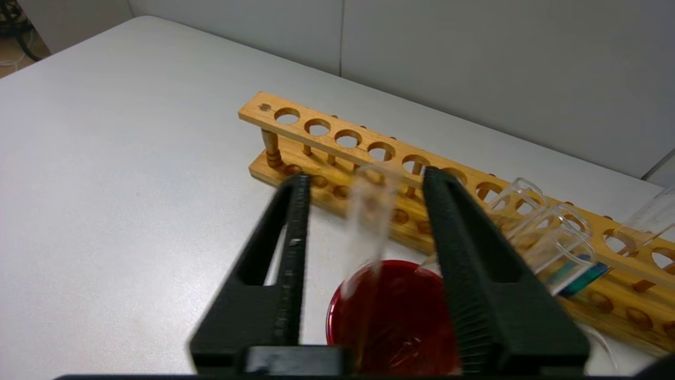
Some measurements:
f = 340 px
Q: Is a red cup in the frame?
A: Yes.
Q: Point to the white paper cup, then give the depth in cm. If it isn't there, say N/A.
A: N/A
